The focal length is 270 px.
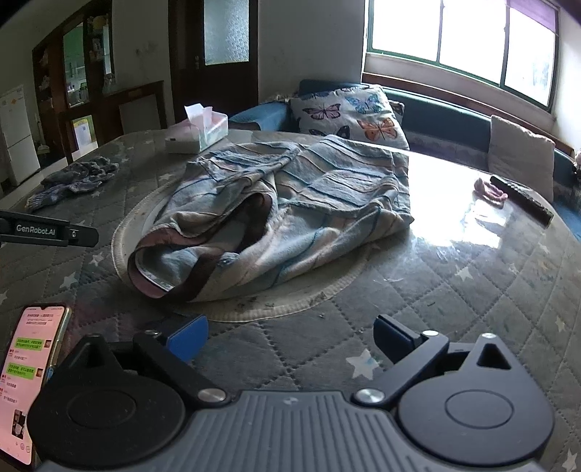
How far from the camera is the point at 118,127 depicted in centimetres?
229.2

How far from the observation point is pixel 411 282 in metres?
0.23

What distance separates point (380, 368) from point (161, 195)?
34.8cm

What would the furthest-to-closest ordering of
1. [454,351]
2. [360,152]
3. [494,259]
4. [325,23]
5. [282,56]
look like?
[282,56], [325,23], [360,152], [494,259], [454,351]

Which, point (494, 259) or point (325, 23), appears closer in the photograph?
point (494, 259)

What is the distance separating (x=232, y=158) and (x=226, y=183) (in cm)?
9.8

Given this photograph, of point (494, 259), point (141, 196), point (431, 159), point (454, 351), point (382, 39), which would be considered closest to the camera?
point (454, 351)

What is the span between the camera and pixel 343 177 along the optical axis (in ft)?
1.23

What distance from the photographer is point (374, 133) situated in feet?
4.38

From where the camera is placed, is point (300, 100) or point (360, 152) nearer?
point (360, 152)

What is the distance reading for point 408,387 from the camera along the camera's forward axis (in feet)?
0.20

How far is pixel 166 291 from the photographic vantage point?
0.680 ft

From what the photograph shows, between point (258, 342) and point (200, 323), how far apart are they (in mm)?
80

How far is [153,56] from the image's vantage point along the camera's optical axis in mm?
1774

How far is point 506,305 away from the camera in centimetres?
20.3

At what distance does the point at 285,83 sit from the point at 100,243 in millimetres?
1927

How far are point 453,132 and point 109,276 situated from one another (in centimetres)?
195.3

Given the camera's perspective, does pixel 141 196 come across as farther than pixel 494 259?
Yes

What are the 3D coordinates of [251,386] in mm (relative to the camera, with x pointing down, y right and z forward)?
(86, -25, 158)

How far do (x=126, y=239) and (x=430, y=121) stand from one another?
1.85 meters

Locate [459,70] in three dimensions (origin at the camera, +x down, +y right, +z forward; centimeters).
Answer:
(-169.5, 158.4, 172.8)

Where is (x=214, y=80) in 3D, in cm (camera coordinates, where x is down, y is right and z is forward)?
(-152.7, -67.7, 199.6)

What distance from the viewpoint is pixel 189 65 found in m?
1.94
